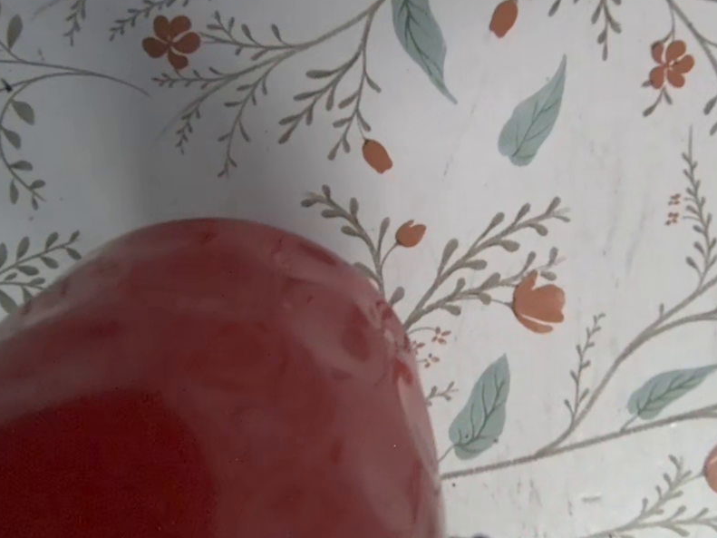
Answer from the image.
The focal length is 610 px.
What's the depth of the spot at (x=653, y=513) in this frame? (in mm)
That's 180 mm.
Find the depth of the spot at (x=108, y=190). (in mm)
The spot at (x=108, y=190) sits about 189 mm away.
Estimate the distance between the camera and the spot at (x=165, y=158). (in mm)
I'd say 185 mm.
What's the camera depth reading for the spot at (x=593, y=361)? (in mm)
176 mm or so.
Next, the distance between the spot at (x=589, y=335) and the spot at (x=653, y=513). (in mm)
~55 mm
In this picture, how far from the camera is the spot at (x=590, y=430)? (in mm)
About 179 mm from the camera.
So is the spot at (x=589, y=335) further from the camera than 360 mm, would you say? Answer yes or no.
No
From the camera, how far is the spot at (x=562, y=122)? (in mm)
It's roughly 168 mm from the lens.
